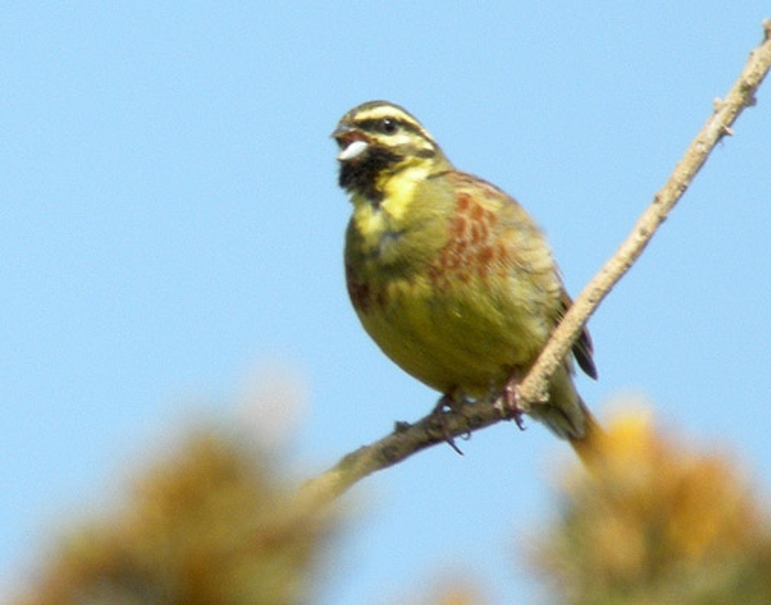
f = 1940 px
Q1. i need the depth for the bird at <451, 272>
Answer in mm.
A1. 608

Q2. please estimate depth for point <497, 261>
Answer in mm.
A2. 615

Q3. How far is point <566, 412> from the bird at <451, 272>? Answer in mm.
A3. 86

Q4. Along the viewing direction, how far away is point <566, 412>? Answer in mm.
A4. 667

